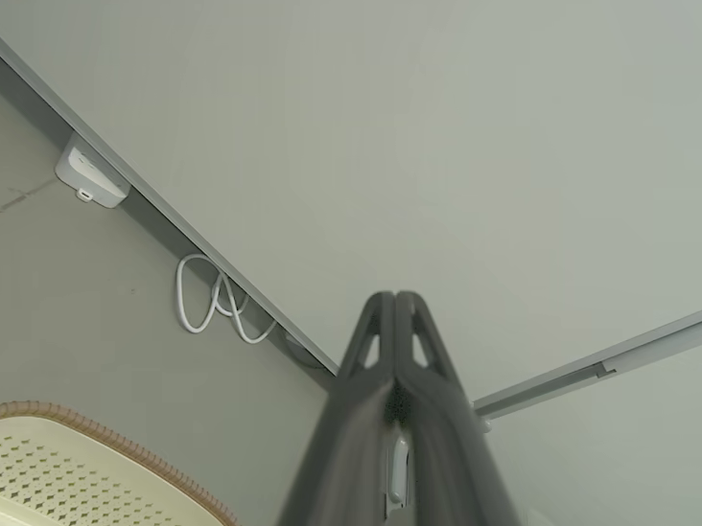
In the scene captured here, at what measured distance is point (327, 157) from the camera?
65.9 centimetres

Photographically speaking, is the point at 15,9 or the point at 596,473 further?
the point at 596,473

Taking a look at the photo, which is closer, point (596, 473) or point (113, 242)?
point (113, 242)

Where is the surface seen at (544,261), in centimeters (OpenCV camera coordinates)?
(30.2, -0.4, 70.2)

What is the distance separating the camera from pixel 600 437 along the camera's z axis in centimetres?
90.3

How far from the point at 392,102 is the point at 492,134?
0.138 m

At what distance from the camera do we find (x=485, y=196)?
0.658m

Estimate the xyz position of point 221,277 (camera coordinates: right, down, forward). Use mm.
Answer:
(-225, 25, 855)

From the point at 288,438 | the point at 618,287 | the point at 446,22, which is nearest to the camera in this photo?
the point at 446,22

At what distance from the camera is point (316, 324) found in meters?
0.831

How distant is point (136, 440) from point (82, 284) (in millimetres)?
216

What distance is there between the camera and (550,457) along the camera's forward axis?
0.957 metres

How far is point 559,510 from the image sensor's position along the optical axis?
106.1 centimetres

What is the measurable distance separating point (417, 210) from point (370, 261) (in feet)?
0.380

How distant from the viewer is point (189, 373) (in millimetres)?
717

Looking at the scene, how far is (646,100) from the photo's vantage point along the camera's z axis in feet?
1.820

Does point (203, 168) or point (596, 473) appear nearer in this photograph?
point (203, 168)

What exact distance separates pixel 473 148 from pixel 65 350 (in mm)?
569

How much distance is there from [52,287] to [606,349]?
0.848 m

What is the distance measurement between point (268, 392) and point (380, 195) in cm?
39.8

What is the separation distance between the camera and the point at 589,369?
0.825m

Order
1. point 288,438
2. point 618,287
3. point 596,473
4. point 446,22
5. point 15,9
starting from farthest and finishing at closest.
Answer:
1. point 596,473
2. point 288,438
3. point 618,287
4. point 15,9
5. point 446,22

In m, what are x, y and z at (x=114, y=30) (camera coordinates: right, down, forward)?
(-0.288, -0.286, 0.606)
